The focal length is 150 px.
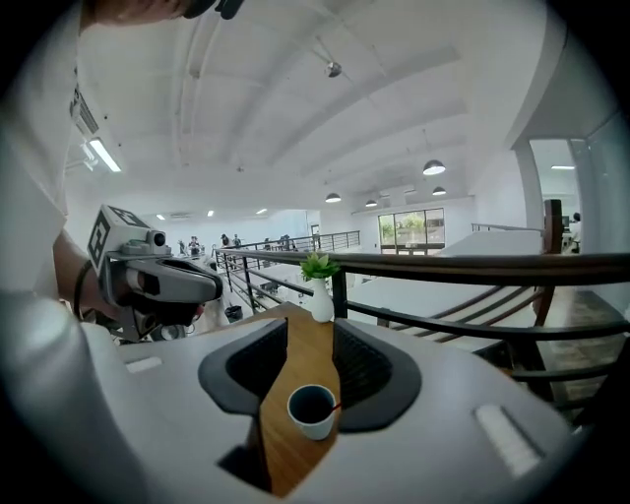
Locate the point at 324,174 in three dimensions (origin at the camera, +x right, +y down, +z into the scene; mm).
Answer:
(596, -3206, 6140)

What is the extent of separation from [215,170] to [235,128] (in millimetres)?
1853

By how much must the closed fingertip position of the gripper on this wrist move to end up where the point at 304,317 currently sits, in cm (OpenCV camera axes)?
(-2.7, 33.9, 67.8)

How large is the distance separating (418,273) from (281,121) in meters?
4.401

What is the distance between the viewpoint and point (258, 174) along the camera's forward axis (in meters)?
5.085

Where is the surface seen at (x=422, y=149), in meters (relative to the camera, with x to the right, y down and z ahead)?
(3.867, -3.400, 3.840)

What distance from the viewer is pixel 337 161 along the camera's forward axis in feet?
16.995

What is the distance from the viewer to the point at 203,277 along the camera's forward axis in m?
0.134

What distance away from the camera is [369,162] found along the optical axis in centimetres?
520.2

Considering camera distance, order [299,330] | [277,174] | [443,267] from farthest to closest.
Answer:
1. [277,174]
2. [299,330]
3. [443,267]

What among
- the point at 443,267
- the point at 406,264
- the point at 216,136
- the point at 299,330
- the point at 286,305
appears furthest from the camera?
the point at 216,136

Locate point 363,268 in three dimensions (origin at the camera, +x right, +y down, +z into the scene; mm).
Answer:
(225, 89, 608)

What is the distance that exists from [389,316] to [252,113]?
434.1cm

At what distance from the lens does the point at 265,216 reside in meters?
6.143

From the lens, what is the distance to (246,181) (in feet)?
16.080

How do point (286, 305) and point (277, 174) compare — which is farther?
point (277, 174)

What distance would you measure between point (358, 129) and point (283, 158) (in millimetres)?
2748

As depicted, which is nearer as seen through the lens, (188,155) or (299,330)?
(299,330)

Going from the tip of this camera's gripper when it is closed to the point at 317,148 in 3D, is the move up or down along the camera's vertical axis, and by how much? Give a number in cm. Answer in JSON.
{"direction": "up", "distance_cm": 339.4}

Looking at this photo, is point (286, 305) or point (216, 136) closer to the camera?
point (286, 305)

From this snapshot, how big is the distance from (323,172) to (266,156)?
251.7 centimetres

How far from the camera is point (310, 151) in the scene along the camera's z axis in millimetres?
4601

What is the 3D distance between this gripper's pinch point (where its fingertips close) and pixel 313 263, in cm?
55.6

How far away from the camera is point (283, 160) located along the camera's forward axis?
5.026m

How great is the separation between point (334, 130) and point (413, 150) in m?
2.950

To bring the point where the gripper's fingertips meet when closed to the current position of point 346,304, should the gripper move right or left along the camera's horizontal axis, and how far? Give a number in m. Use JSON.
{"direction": "right", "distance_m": 0.190}

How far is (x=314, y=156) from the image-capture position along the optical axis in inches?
192.84
